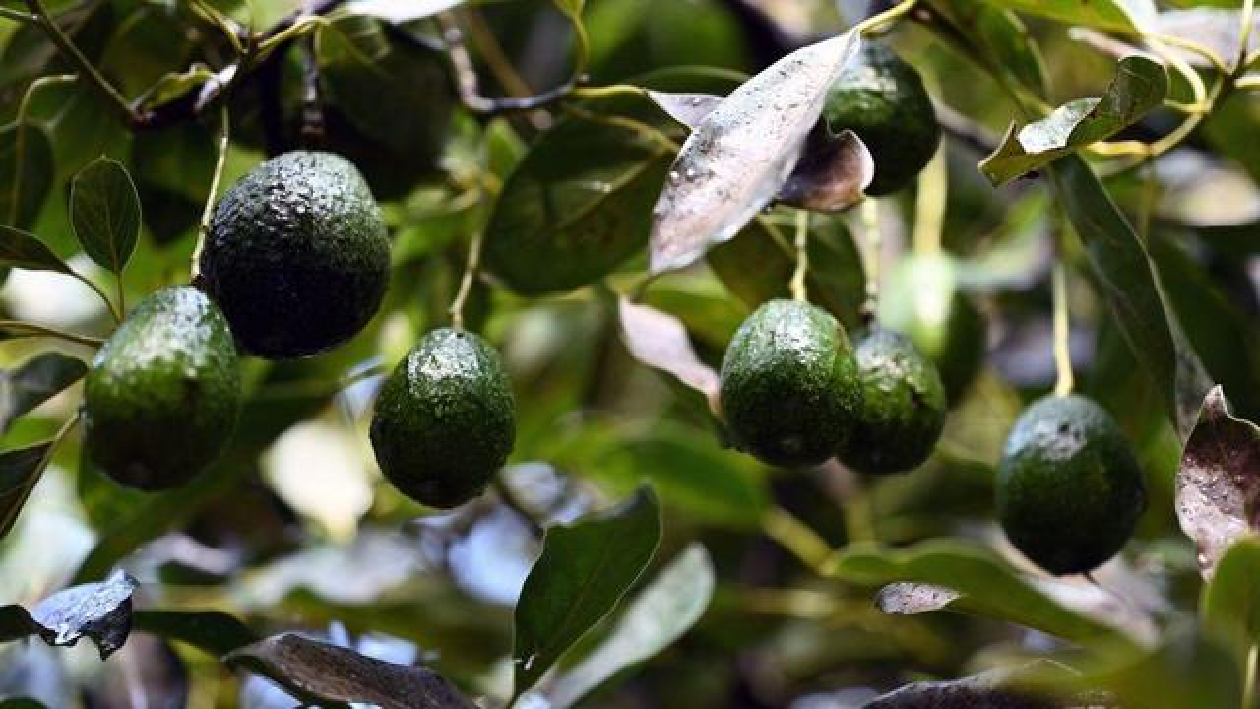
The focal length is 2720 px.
### Give the true size of the curled dry leaf at pixel (743, 152) along its longest axis. [centimetres] Return JSON.
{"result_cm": 12.6}

### The avocado stem at pixel (1062, 331) — real length? [centimetres] Return JSON.
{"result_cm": 7.0}

### The curled dry leaf at pixel (743, 152) — how wide is it in reality? [centimetres] Return JSON.
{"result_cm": 4.2}

### How wide is the avocado at pixel (296, 255) where the fingers would close on it? [centimetres] Return JSON.
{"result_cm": 8.0}

### what's the real distance the fruit stem attachment at pixel (213, 188) to the avocado at pixel (296, 255)
[centimetres] Return JSON.
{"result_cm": 5.5}

### The fruit stem attachment at pixel (213, 188), length end to end? [centimetres] Return JSON.
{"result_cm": 7.9}

### The avocado stem at pixel (1062, 331) from the green leaf at pixel (967, 583), distance? [centimetres] Return JSON.
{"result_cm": 18.4}

